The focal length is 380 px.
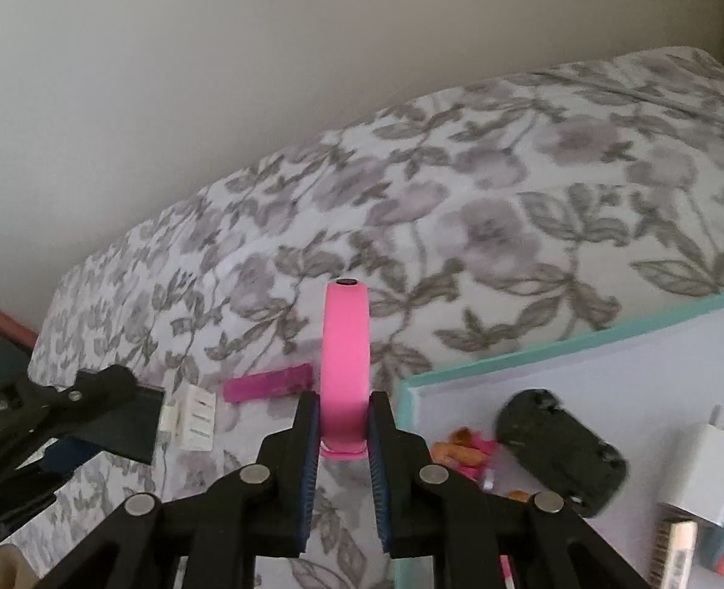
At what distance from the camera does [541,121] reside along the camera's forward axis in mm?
283

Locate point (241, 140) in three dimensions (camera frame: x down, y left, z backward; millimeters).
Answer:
(-213, 162, -469)

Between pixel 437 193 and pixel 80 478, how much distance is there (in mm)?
525

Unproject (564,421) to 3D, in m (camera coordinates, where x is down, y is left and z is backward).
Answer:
(0.060, -0.099, -0.156)

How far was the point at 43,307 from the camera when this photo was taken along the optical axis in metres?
0.951

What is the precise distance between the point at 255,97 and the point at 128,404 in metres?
0.402

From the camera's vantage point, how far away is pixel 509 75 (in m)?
0.332

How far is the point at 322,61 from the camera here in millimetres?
377

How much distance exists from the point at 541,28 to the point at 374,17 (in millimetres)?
189

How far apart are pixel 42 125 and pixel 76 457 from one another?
23.58 inches

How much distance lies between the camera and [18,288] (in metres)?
0.868

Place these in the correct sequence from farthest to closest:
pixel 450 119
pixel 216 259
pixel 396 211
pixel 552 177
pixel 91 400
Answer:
pixel 216 259 → pixel 450 119 → pixel 396 211 → pixel 552 177 → pixel 91 400

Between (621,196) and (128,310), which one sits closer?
(621,196)

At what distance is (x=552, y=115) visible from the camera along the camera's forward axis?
0.282m

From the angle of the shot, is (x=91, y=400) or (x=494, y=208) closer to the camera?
(x=91, y=400)

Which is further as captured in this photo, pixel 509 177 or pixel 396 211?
pixel 396 211

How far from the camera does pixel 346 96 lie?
412 mm

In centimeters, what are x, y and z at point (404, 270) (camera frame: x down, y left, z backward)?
(-1.7, -3.1, -27.4)

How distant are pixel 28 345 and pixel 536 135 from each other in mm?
1849

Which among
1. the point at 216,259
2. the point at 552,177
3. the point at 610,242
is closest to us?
the point at 610,242

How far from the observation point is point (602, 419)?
16.6cm

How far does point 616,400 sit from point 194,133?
0.553 m

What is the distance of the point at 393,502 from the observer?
0.069 m
